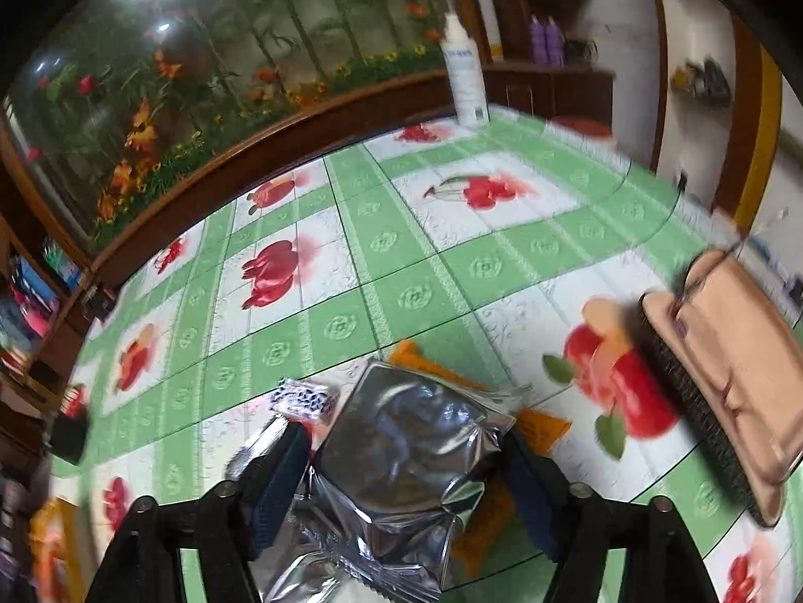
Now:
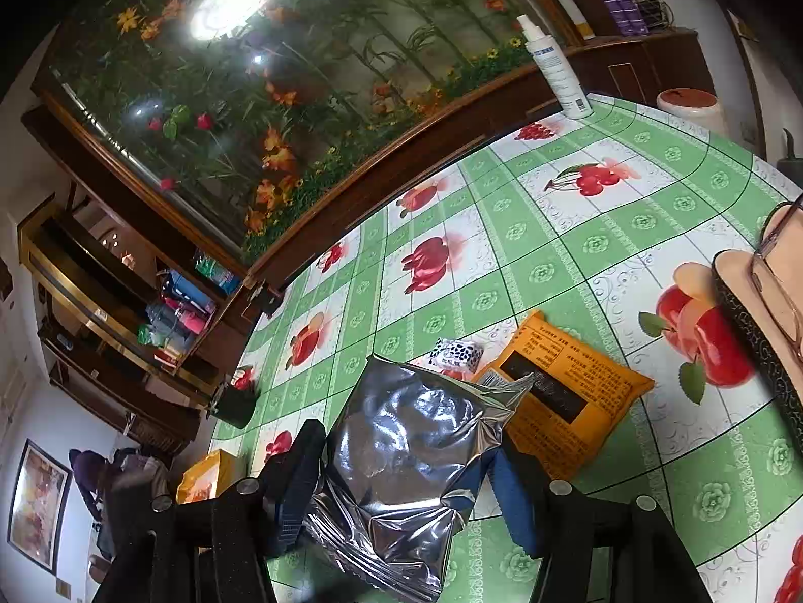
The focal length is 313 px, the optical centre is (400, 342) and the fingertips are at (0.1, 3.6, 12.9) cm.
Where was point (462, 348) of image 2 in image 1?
[313, 395]
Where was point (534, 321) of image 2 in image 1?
[407, 358]
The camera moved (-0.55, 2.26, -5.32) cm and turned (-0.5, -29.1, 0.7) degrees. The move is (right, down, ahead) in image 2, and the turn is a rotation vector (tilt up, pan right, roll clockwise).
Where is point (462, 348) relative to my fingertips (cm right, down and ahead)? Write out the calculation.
Same point in image 1: (313, 395)
Lens distortion: small
Without the rotation = (313, 395) rotated by (0.5, 29.1, -0.7) degrees = (476, 392)
Shift in y = 392 - 348 = 44 px
Pixels from centre = 392 - 342 = 50 px
Depth = (focal length · move down - pixels from centre · move ahead) / shift = (313 · 2.26 - 50 · (-5.32)) / 44 = (707.38 - (-266)) / 44 = 973.38 / 44 = 22.1 cm
Right of the camera = (x - centre x) · depth / focal length = (462 - 400) · 22.1 / 313 = 4.4 cm
Down from the camera = (y - centre y) · depth / focal length = (348 - 342) · 22.1 / 313 = 0.4 cm
Offset = (right, down, depth) - fingertips = (4.4, 0.4, 22.1) - (0.1, 3.6, 12.9) = (4.3, -3.2, 9.2) cm
Would the fingertips close on that exact spot? no
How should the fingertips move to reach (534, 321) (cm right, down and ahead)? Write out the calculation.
Same point in image 1: (407, 358)
Lens distortion: too large to triangulate
Estimated depth ≈ 18.4 cm
Right of the camera ≈ 8.4 cm
Down from the camera ≈ -1.3 cm
Offset = (right, down, depth) - fingertips = (8.4, -1.3, 18.4) - (0.1, 3.6, 12.9) = (8.3, -4.9, 5.5) cm
Would the fingertips close on that exact spot? no
